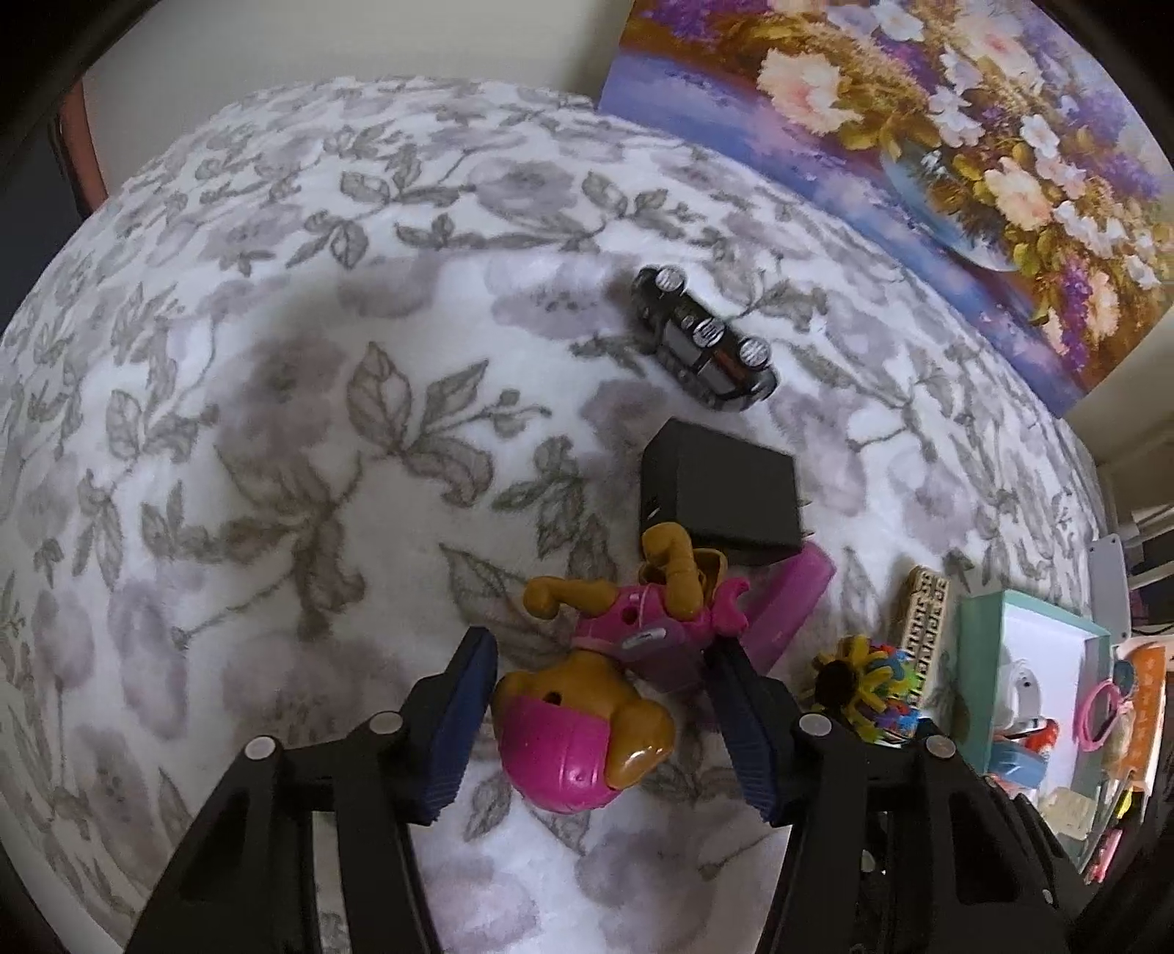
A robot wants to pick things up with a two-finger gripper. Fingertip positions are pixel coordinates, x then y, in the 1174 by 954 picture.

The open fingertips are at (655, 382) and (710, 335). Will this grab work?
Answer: Yes

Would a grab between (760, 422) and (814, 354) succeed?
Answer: No

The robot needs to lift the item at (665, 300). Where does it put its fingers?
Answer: [[613, 291], [760, 426]]

